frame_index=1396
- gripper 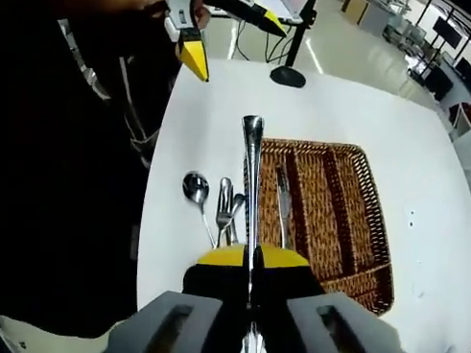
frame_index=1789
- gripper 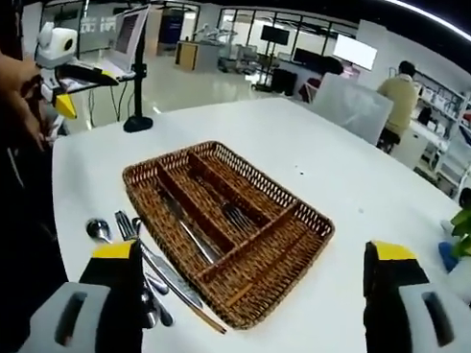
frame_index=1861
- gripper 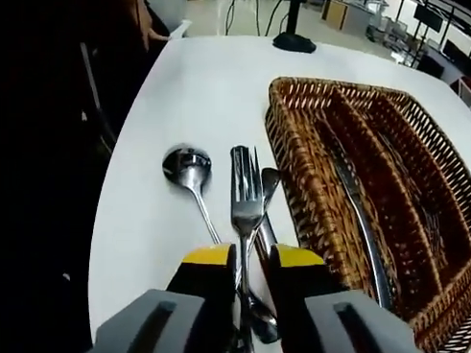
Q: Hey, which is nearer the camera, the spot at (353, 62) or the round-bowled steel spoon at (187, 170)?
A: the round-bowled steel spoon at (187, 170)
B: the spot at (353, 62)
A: A
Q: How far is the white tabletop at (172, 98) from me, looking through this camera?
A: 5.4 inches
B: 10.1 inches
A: B
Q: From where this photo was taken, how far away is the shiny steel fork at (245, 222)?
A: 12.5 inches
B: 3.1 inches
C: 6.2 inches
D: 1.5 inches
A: C
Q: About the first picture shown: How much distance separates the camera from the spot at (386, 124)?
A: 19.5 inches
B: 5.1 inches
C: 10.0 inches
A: A
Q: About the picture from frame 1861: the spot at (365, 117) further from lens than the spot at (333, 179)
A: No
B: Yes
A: B
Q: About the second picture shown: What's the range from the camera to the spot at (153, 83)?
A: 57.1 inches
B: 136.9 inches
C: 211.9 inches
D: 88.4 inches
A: B
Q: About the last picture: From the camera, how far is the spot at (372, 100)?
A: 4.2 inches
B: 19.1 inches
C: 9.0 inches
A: C
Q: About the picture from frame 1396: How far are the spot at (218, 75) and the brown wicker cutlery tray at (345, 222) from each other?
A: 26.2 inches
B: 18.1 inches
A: B
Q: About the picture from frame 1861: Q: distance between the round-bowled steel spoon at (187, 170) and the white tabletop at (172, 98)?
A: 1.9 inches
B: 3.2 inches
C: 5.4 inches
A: C
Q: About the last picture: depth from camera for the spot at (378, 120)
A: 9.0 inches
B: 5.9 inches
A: A
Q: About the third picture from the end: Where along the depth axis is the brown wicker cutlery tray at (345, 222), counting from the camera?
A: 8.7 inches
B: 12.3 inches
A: B
